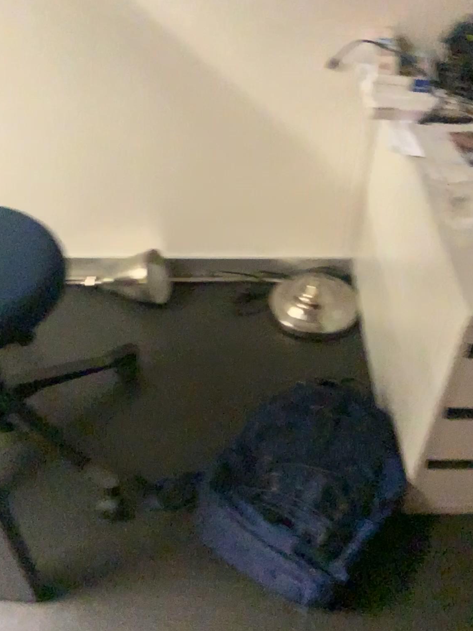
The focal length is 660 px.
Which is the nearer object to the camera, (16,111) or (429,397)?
(429,397)

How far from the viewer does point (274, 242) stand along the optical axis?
1.91 metres

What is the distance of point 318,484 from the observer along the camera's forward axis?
131 cm

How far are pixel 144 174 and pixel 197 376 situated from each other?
0.55m

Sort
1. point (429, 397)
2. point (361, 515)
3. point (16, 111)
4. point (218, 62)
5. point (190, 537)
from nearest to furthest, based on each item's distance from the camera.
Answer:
point (429, 397)
point (361, 515)
point (190, 537)
point (218, 62)
point (16, 111)

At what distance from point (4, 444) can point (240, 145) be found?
914 millimetres

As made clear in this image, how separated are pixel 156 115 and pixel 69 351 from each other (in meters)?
0.65

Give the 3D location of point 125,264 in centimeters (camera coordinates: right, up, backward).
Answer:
(-32, 15, -193)

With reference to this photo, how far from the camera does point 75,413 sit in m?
1.62

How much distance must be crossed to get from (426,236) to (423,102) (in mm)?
425

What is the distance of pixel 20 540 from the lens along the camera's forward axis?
1.27 metres

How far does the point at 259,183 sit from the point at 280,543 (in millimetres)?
956

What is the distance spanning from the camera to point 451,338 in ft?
3.59

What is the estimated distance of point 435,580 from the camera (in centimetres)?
132

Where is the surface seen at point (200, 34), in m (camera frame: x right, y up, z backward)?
(-0.08, 0.63, -1.51)

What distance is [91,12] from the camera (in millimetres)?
1482

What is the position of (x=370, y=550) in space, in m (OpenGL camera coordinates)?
(0.26, -0.45, -1.25)

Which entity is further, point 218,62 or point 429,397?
point 218,62

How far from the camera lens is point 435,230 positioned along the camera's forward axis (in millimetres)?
1170

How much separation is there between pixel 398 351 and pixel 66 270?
3.26ft

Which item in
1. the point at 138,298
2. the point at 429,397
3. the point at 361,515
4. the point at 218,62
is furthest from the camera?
the point at 138,298

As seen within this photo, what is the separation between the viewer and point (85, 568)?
4.39 ft

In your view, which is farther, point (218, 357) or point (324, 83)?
point (218, 357)
